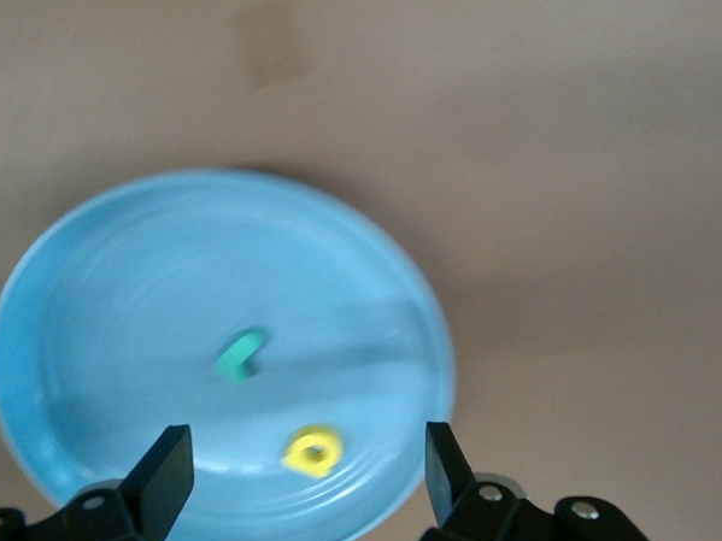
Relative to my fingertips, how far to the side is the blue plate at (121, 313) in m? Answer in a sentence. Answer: The left/right gap between the gripper fingers and the blue plate measures 0.089 metres left.
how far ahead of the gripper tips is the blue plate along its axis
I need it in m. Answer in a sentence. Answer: Along the tool axis, the blue plate sits beyond the tool tip by 0.049 metres.
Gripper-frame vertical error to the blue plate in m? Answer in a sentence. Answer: In the wrist camera image, the vertical offset of the blue plate from the gripper's pointing line is 0.036 metres up.
